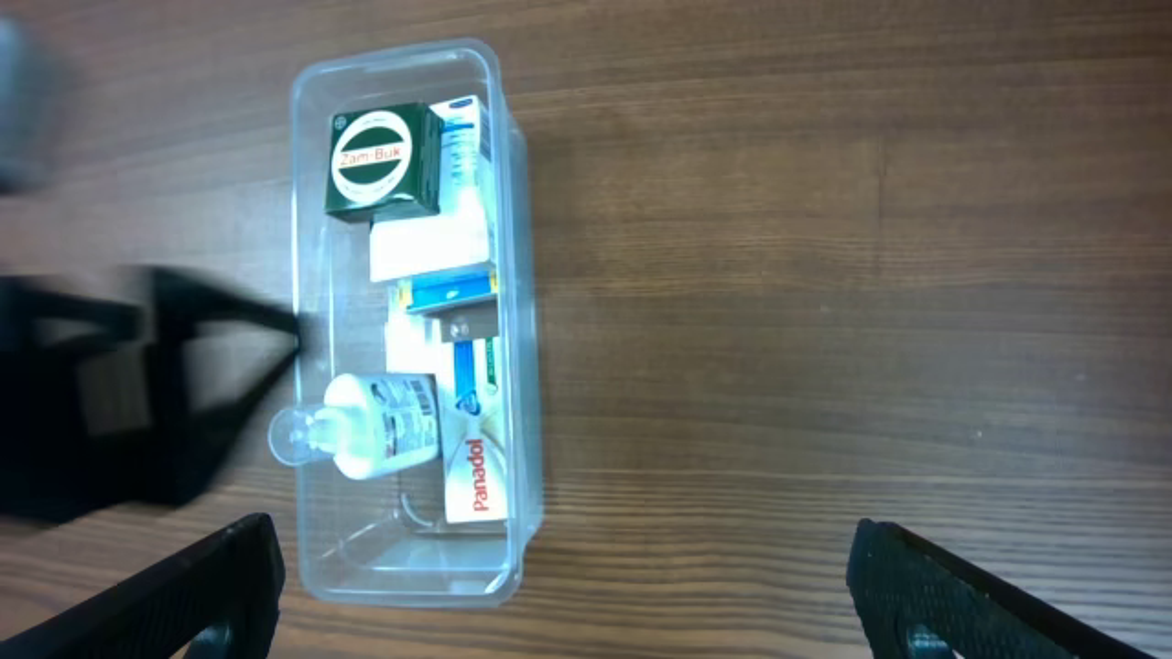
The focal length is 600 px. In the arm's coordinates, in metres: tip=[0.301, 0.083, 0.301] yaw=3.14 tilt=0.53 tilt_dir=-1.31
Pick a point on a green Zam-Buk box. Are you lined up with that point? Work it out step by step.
Green Zam-Buk box: at (385, 145)
Spot straight below the gripper: (653, 416)
Offset right in the picture ≈ -0.149 m
Offset up in the picture ≈ 0.160 m
Picture right, in the arm's axes = (cos(yaw), sin(yaw)) = (cos(3.14), sin(3.14)) = (-1.000, 0.002)
Picture up, in the arm's axes = (-sin(yaw), cos(yaw)) = (-0.002, -1.000)
Move = offset right × picture right + offset up × picture up = -0.149 × (-1.000, 0.002) + 0.160 × (-0.002, -1.000) = (0.149, -0.160) m
New position = tip + move = (0.301, 0.083) + (0.149, -0.160) = (0.450, -0.077) m
Length of the move = √(0.149² + (-0.160)²) = 0.219 m
Lined up (within 0.02 m)? 0.219 ≥ 0.02, so no
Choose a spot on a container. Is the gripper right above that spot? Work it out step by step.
Container: at (385, 555)
Spot straight below the gripper: (653, 416)
Offset right in the picture ≈ -0.171 m
Offset up in the picture ≈ -0.089 m
Picture right, in the arm's axes = (cos(yaw), sin(yaw)) = (cos(3.14), sin(3.14)) = (-1.000, 0.002)
Picture up, in the arm's axes = (-sin(yaw), cos(yaw)) = (-0.002, -1.000)
Move = offset right × picture right + offset up × picture up = -0.171 × (-1.000, 0.002) + (-0.089) × (-0.002, -1.000) = (0.171, 0.089) m
New position = tip + move = (0.301, 0.083) + (0.171, 0.089) = (0.472, 0.172) m
Length of the move = √(0.171² + 0.089²) = 0.193 m
Lined up (within 0.02 m)? 0.193 ≥ 0.02, so no
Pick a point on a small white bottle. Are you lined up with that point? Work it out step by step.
Small white bottle: at (372, 429)
Spot straight below the gripper: (653, 416)
Offset right in the picture ≈ -0.154 m
Offset up in the picture ≈ -0.003 m
Picture right, in the arm's axes = (cos(yaw), sin(yaw)) = (cos(3.14), sin(3.14)) = (-1.000, 0.002)
Picture up, in the arm's axes = (-sin(yaw), cos(yaw)) = (-0.002, -1.000)
Move = offset right × picture right + offset up × picture up = -0.154 × (-1.000, 0.002) + (-0.003) × (-0.002, -1.000) = (0.154, 0.003) m
New position = tip + move = (0.301, 0.083) + (0.154, 0.003) = (0.455, 0.086) m
Length of the move = √(0.154² + 0.003²) = 0.154 m
Lined up (within 0.02 m)? 0.154 ≥ 0.02, so no
